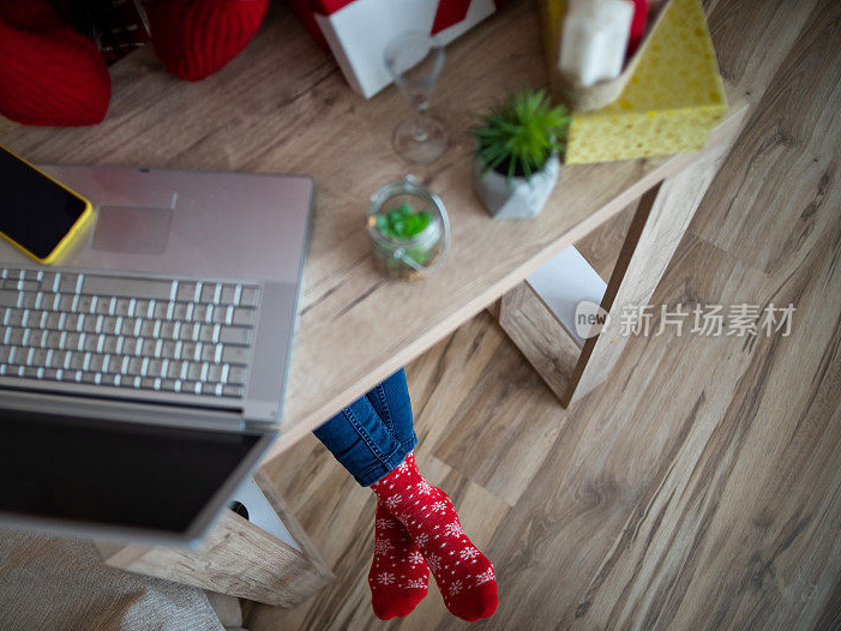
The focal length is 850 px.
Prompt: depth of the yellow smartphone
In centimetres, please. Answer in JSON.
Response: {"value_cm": 88.3}

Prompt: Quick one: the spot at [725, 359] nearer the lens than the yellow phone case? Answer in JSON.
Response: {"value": false}

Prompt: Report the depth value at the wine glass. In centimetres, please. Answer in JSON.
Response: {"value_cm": 81.8}

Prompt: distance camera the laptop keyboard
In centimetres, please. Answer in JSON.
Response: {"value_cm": 83.4}

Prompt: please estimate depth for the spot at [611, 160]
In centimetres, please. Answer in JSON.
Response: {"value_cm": 84.5}

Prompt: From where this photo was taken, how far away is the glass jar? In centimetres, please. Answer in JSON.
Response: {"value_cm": 78.1}

